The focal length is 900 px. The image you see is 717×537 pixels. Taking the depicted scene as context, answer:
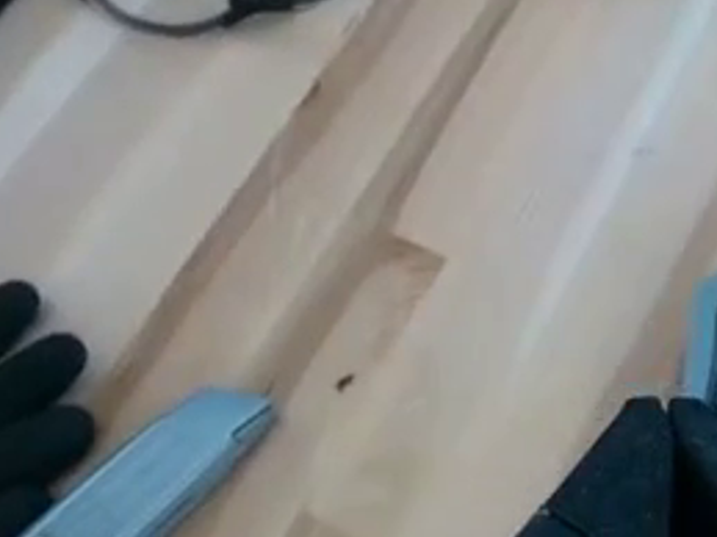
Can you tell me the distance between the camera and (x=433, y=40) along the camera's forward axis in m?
0.379

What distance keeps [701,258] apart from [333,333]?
0.137 m

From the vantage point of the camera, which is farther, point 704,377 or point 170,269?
point 170,269

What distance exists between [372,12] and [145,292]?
0.148 m

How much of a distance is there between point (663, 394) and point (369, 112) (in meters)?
0.163

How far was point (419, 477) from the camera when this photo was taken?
0.306 m

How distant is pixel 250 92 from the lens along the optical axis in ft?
1.273

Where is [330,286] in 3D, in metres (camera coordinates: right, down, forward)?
(-0.009, 0.007, 0.343)

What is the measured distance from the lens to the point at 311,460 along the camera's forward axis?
31.8cm

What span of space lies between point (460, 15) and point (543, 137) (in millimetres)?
70

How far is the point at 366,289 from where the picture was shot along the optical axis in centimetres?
33.9

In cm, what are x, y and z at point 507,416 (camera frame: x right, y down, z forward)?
(5.2, 5.1, 30.7)

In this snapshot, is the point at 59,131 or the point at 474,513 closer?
the point at 474,513

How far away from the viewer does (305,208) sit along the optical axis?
359 mm

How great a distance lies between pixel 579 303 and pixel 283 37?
173mm

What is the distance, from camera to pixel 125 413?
0.341 meters

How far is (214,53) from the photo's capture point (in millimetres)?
400

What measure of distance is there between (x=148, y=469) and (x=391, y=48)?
0.623 ft

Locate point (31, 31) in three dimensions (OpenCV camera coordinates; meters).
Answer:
(-0.135, -0.100, 0.425)

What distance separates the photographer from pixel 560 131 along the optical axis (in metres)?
0.348
